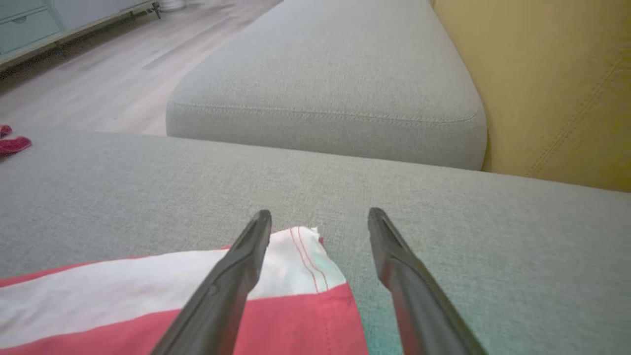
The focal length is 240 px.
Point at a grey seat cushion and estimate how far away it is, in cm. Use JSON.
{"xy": [335, 84], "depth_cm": 37.8}
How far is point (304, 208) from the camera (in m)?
0.183
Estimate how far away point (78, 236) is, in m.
0.171
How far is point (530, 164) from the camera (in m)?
0.317
